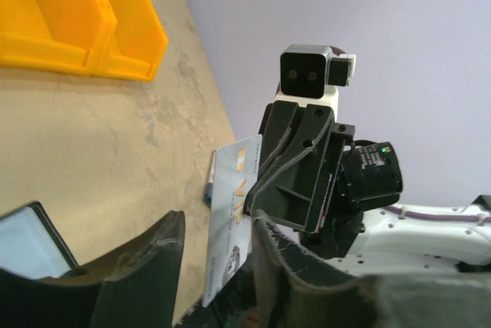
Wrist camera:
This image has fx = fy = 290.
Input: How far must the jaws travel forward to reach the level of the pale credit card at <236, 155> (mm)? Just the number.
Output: 23
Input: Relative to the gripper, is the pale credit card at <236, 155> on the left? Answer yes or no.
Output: No.
